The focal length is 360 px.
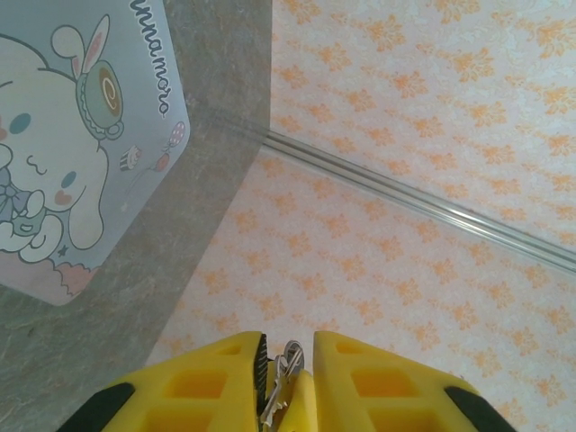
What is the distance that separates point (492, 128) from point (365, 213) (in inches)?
12.11

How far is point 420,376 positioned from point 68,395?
1.458 feet

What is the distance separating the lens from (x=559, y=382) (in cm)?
68.5

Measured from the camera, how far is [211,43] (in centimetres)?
36.8

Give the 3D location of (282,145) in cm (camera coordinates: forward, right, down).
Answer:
(80.6, -0.3, -16.3)

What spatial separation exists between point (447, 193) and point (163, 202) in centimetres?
59.4

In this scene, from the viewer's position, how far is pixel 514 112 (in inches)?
19.81

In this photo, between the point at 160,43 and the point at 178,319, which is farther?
the point at 178,319

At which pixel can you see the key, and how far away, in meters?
(281, 373), 0.107 meters

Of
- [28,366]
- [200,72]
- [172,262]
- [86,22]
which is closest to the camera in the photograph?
[86,22]

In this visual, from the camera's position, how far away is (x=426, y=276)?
0.746 metres

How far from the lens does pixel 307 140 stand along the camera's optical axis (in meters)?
0.785

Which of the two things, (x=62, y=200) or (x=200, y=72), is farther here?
(x=200, y=72)

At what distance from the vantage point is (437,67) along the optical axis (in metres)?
0.492

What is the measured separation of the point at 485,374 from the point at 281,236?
0.487 metres

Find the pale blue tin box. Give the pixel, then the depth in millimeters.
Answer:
(73, 180), 148 millimeters

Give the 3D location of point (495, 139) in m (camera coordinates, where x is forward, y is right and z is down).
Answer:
(0.564, 0.341, -0.124)

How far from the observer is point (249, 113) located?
58.9 cm

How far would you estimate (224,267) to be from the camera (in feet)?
2.387
